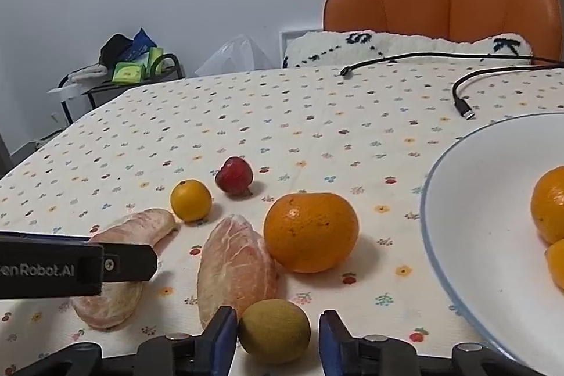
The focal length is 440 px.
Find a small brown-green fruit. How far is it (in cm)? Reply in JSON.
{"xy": [272, 328], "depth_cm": 14.0}
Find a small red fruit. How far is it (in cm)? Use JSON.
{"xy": [234, 178], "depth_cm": 26.8}
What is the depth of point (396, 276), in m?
0.196
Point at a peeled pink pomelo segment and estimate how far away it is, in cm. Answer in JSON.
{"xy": [237, 272], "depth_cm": 19.1}
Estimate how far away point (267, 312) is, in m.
0.142
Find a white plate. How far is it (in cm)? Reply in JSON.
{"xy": [495, 246], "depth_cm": 18.5}
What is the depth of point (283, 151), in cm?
32.0
